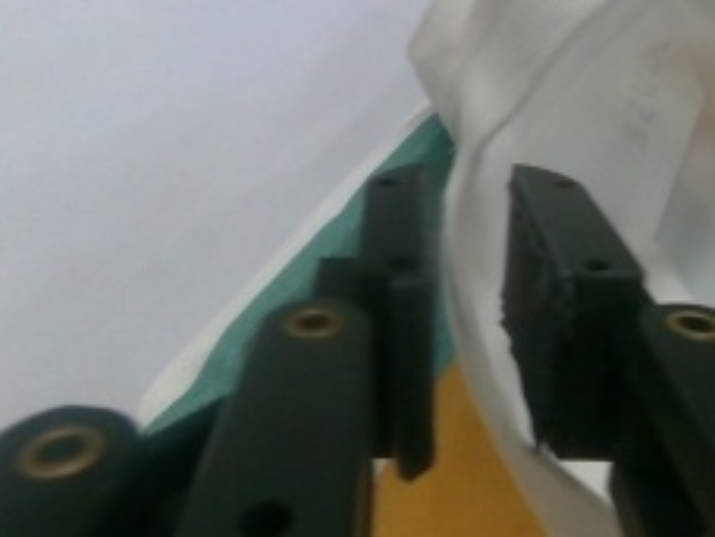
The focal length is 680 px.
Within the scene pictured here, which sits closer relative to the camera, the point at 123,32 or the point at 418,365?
the point at 418,365

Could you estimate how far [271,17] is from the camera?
10.86 inches

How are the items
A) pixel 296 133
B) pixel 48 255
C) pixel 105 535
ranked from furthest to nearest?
pixel 296 133, pixel 48 255, pixel 105 535

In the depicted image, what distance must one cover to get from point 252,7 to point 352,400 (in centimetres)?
24.3

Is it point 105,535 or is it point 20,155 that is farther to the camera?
point 20,155

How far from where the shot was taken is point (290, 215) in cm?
22.5

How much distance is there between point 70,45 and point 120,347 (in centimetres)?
12.3

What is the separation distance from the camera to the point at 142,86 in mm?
249

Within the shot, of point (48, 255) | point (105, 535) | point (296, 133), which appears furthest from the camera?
point (296, 133)

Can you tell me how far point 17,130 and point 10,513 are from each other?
202 mm

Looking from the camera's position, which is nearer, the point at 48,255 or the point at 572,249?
the point at 572,249

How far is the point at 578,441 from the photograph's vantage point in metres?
0.087

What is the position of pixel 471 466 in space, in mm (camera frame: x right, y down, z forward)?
(32, 54, 184)

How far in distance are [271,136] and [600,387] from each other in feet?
0.590

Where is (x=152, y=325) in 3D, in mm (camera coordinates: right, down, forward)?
(-58, 16, 199)

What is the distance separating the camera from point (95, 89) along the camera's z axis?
9.67 inches

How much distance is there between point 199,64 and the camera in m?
0.257

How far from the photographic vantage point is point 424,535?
173 millimetres

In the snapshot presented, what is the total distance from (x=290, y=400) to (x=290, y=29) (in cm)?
23.1

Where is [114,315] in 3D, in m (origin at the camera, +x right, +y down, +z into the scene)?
(-0.068, 0.014, 0.200)

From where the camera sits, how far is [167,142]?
0.774ft

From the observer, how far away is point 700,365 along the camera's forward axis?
0.223 ft

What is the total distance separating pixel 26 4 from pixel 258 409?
0.249m
